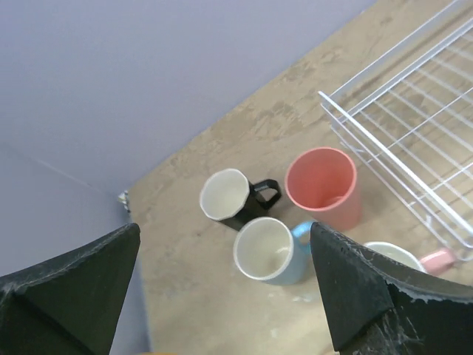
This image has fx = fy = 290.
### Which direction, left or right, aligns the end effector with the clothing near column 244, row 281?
I don't see any clothing in this image.

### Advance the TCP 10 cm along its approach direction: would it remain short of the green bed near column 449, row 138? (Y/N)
I'd need a view that shows the green bed, and this one doesn't.

